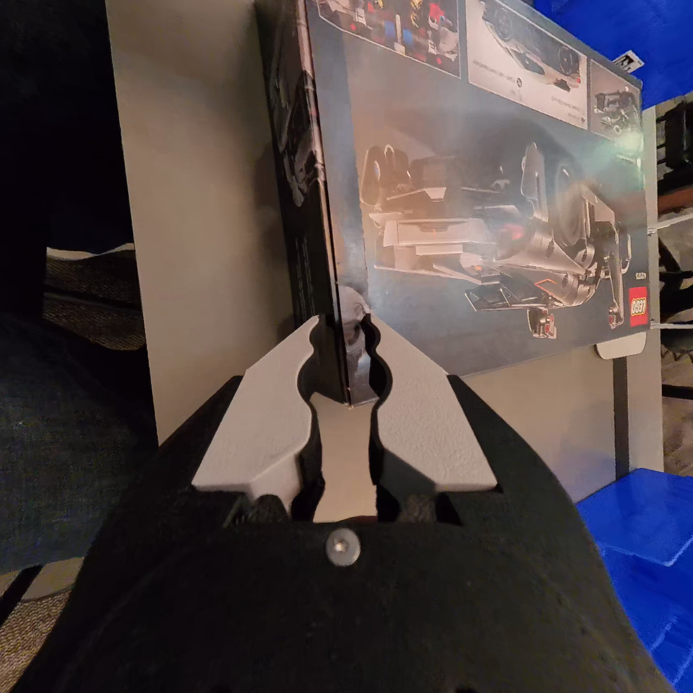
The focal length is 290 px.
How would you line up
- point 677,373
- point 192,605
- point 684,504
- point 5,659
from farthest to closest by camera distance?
point 677,373, point 5,659, point 684,504, point 192,605

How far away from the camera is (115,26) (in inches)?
6.25

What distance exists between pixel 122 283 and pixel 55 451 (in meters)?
0.68

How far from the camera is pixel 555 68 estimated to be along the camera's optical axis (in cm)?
23.3

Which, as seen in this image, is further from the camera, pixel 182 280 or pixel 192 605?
pixel 182 280

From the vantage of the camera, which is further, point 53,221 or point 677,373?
point 677,373

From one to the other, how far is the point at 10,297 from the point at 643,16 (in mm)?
684

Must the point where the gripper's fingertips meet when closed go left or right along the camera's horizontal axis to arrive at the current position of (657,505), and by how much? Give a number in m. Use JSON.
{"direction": "right", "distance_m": 0.389}

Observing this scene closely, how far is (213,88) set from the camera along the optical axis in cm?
18.2

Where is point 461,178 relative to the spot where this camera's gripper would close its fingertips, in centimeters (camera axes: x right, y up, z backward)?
(7.4, 9.4, -3.7)

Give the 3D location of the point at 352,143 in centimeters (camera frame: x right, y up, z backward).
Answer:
(0.3, 10.6, -15.2)

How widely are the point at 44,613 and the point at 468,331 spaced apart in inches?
42.90

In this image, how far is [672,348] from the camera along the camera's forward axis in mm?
1748

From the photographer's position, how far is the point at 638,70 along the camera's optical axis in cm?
37.2

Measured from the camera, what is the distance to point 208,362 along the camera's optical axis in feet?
0.60

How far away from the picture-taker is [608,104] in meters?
0.27

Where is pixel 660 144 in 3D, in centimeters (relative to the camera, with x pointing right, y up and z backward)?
(176.3, 113.2, -163.3)

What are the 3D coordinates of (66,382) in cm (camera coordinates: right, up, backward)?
(-20.8, -2.7, -21.6)

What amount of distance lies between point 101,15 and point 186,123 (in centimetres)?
12.8

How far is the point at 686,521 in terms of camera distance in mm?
326

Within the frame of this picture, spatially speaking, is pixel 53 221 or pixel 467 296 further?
pixel 53 221

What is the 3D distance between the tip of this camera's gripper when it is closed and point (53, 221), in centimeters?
31.9

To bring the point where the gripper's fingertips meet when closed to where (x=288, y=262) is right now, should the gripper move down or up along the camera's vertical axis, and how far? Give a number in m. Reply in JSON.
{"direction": "up", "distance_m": 0.043}

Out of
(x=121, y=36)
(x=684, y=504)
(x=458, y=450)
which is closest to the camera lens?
(x=458, y=450)

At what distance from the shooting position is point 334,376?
0.513 feet

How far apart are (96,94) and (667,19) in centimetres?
55.5

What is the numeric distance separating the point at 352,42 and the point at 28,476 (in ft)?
1.05
